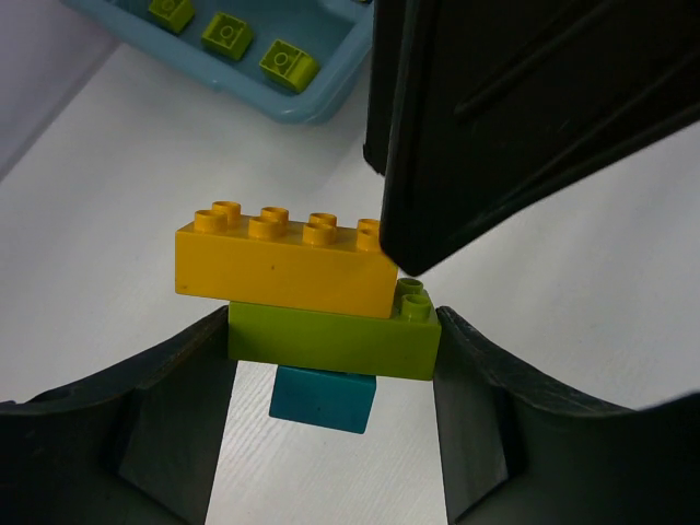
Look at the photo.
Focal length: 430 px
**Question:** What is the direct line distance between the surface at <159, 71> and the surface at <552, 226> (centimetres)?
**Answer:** ~42.3 centimetres.

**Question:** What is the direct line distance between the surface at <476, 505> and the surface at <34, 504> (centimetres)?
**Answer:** ~7.7 centimetres.

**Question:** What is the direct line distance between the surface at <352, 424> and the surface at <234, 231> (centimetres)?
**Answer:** ~7.1 centimetres.

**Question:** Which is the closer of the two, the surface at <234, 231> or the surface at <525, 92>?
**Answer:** The surface at <525, 92>.

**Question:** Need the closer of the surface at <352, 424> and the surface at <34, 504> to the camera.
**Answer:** The surface at <34, 504>.

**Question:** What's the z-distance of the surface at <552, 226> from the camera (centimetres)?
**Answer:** ~35.5 centimetres.

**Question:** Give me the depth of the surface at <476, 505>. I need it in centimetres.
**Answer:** ~8.7 centimetres.

